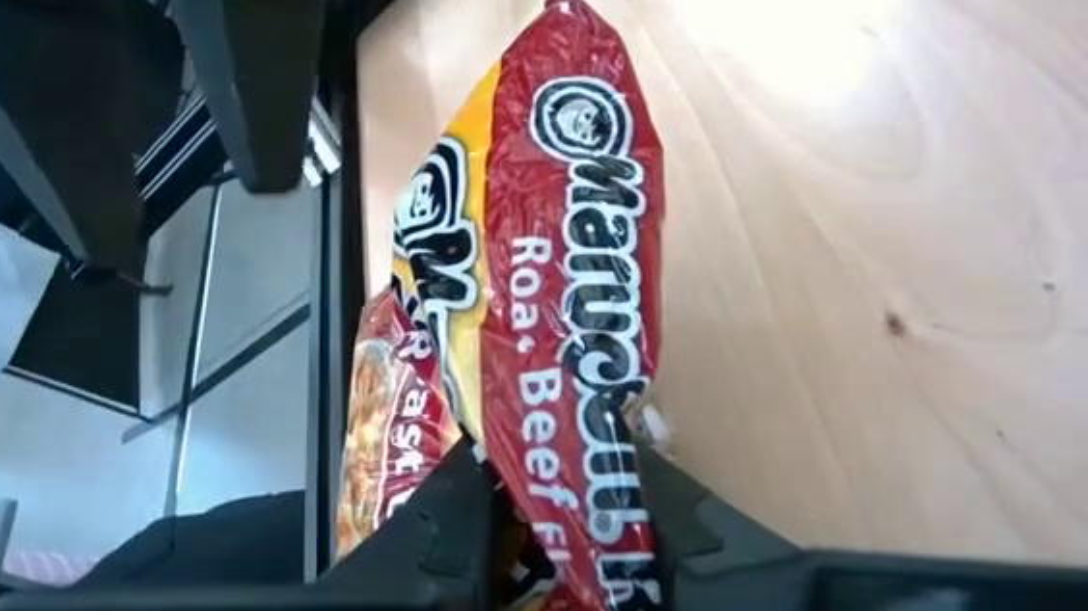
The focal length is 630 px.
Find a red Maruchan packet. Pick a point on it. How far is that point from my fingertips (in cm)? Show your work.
Where the fingertips would meet: pixel (530, 451), depth ≈ 10.9 cm
Red Maruchan packet: pixel (529, 211), depth ≈ 8.7 cm
Forward = object depth − fingertip depth = 8.7 − 10.9 = -2.2 cm
Right of the fingertips ≈ -0.2 cm
Down from the fingertips ≈ -3.7 cm
Distance = √(forward² + right² + down²) = √((-2.2)² + (-0.2)² + (-3.7)²) = 4.3 cm
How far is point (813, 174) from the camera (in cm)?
13.8
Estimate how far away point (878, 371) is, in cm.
11.4
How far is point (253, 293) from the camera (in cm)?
218.4
